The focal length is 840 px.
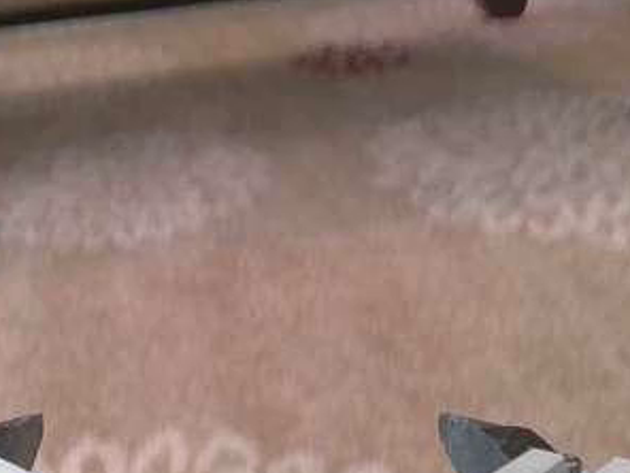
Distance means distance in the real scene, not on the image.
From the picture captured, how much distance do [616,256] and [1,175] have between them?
26.01 inches

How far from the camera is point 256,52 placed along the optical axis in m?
1.419

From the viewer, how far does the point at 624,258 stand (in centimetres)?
71.3

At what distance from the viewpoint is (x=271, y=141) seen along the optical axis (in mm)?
1008

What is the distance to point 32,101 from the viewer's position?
48.24 inches

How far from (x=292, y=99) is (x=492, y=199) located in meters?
0.415

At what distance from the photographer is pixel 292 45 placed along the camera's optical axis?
4.700 ft

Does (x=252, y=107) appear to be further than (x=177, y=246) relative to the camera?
Yes

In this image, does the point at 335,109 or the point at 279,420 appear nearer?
the point at 279,420

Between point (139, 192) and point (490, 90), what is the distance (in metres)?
0.519

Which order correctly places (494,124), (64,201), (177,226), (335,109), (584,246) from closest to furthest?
(584,246)
(177,226)
(64,201)
(494,124)
(335,109)

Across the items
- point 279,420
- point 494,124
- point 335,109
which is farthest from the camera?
point 335,109

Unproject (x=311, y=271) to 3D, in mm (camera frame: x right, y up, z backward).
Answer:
(-4, -30, -712)

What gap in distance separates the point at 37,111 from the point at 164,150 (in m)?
0.298

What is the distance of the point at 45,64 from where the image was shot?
143.8 cm

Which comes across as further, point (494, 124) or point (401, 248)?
point (494, 124)

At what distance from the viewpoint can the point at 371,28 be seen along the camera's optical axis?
59.65 inches

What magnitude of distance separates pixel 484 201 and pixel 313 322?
0.873ft

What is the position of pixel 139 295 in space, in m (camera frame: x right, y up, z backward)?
(-0.147, -0.049, -0.686)

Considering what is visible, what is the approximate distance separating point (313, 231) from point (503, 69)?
0.573 m

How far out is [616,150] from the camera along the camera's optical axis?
931 mm

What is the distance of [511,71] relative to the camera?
1.218 meters

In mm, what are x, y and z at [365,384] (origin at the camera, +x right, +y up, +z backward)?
(32, -99, -569)
